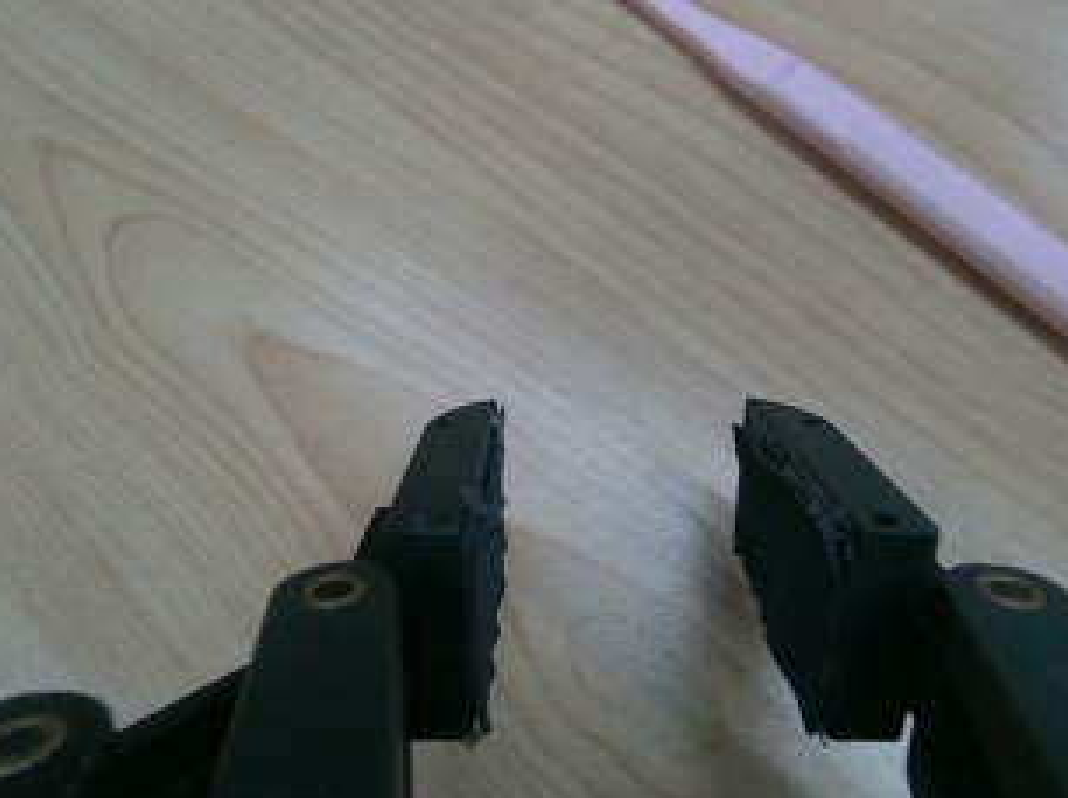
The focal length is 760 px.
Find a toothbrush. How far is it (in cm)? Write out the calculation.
Position in the image: (1006, 246)
Edges: (943, 247), (985, 187)
Size in pixels = √((985 − 943)² + (247 − 187)²) = 73 px
True size ≈ 1.4 cm
Depth = focal length × true size ÷ size in pixels = 760 × 1.4 ÷ 73 = 14.6 cm
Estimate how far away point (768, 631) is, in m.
0.09
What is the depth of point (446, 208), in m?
0.15
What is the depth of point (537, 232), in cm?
14.5
